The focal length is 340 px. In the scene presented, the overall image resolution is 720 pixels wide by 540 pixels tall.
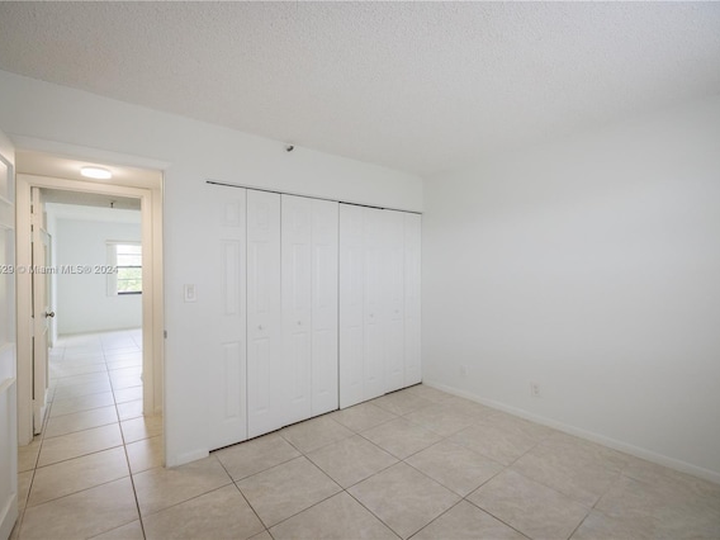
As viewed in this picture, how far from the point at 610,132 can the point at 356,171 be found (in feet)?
7.15

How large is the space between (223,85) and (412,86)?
117cm

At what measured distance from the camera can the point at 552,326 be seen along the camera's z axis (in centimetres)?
303

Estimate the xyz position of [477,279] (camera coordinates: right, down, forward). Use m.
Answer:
(1.25, 0.10, 3.59)

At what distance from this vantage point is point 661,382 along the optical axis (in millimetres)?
2456

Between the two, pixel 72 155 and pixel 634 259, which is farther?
pixel 634 259

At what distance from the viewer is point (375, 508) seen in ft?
6.61

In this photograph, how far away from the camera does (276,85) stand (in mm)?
2088

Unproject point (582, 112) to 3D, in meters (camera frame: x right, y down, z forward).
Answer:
(1.62, -1.15, 2.46)

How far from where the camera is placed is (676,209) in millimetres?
2379

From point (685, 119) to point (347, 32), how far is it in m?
2.43

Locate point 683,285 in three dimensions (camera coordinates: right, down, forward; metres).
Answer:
(2.26, 0.11, 2.35)

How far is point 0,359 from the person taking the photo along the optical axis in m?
1.74

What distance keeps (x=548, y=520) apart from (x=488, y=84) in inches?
102

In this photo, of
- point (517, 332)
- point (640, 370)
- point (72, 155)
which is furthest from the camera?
point (517, 332)

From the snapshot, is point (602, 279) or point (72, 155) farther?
point (602, 279)

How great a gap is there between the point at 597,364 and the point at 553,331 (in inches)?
15.9

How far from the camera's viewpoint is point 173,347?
2451mm

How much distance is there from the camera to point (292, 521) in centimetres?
192

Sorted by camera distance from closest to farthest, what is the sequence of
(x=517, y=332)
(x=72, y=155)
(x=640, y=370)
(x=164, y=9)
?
(x=164, y=9) → (x=72, y=155) → (x=640, y=370) → (x=517, y=332)

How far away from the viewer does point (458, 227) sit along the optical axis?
12.4 feet

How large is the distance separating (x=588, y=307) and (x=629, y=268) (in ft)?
1.40

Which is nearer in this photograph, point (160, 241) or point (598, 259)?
point (598, 259)
